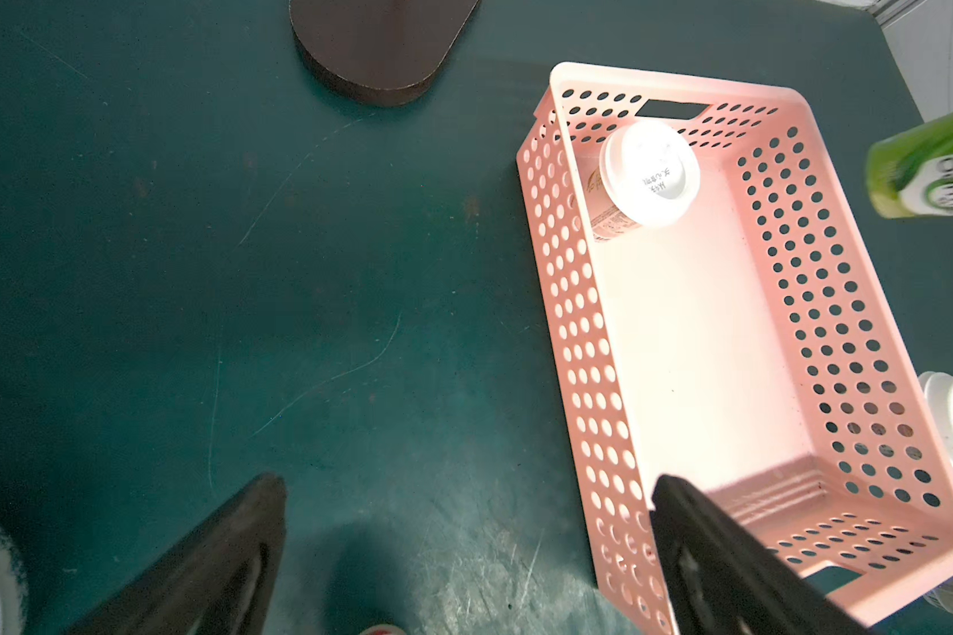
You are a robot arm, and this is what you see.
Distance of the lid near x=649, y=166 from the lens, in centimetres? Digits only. 26.6
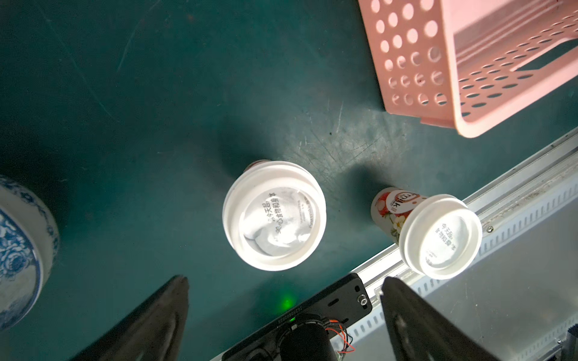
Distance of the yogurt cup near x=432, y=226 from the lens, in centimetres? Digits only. 16.1
